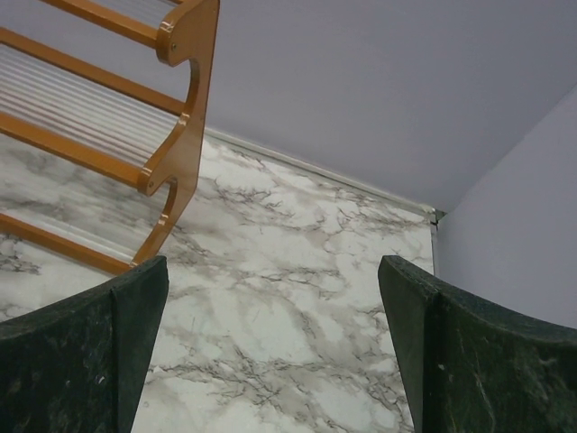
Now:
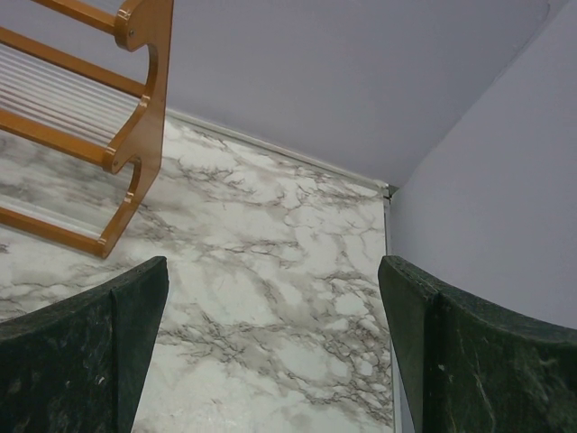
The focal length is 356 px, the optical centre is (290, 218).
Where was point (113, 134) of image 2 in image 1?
[150, 154]
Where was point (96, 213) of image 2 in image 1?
[129, 234]
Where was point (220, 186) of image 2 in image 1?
[257, 208]
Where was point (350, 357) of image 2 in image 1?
[397, 405]
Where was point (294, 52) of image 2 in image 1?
[339, 69]
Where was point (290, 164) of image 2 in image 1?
[331, 186]
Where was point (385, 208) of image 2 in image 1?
[432, 235]
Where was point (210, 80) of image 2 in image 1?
[250, 99]
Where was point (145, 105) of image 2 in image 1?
[184, 123]
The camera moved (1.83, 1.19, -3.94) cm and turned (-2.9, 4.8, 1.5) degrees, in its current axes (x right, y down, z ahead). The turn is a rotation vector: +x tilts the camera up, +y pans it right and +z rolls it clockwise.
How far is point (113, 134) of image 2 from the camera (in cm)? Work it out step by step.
In image 1: (150, 154)
Lens distortion: small
Without the rotation = (150, 154) rotated by (2.9, -4.8, -1.5) degrees = (111, 137)
Disparity in y = 137 − 134 = 3 px, too small to triangulate
Estimated depth ≈ 59.0 cm
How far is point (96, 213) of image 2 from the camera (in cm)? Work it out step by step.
In image 1: (129, 234)
Lens distortion: small
Without the rotation = (129, 234) rotated by (2.9, -4.8, -1.5) degrees = (92, 221)
Disparity in y = 221 − 213 = 8 px, too small to triangulate
Estimated depth ≈ 51.5 cm
